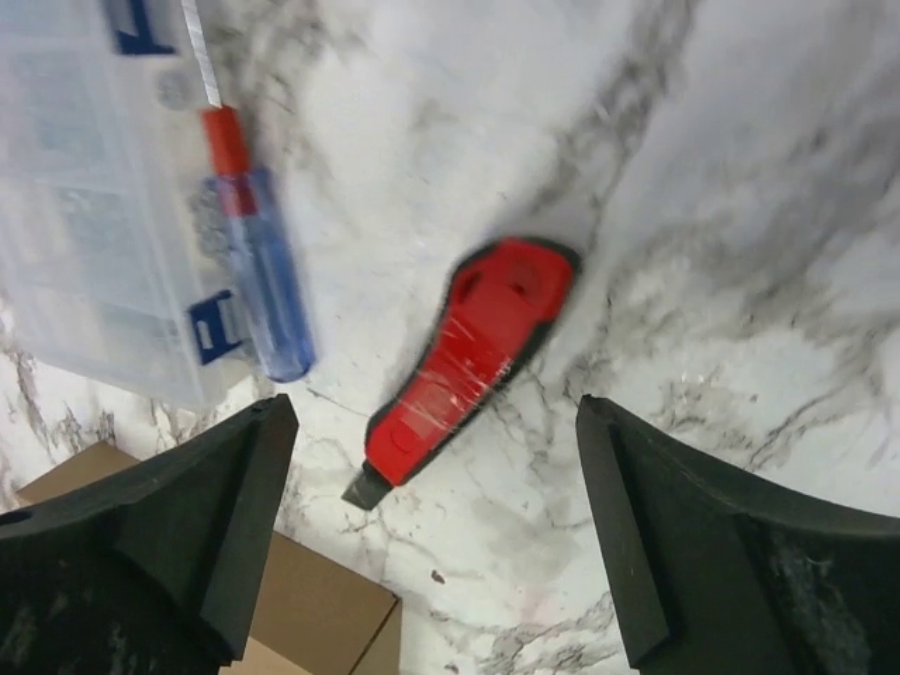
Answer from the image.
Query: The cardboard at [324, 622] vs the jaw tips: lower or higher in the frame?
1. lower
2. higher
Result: 1.
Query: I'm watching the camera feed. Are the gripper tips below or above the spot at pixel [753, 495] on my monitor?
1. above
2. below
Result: 1.
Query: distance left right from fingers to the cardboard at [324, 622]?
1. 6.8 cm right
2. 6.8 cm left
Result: 2.
